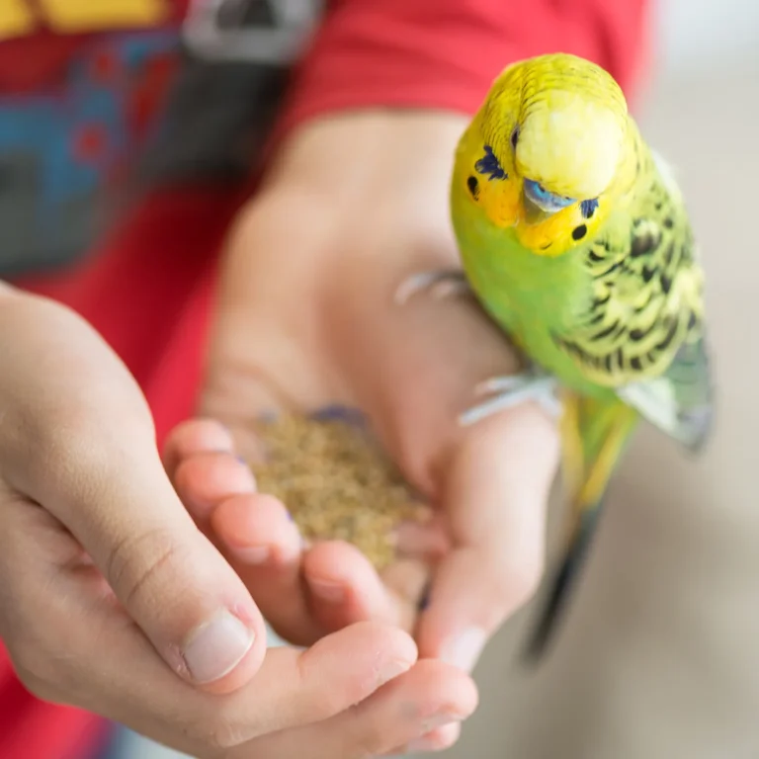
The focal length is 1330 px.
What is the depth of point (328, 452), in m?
0.33
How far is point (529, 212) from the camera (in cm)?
25.5
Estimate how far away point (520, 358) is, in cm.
33.3
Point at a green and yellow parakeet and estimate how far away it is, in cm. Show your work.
Position in the image: (582, 276)
Edge pixels: (543, 58), (543, 646)
Size in the image = 646 - 58 = 588 px
True size ≈ 12.5 cm
Distance = focal length * true size / size in the image = 1330 * 12.5 / 588 = 28.3 cm
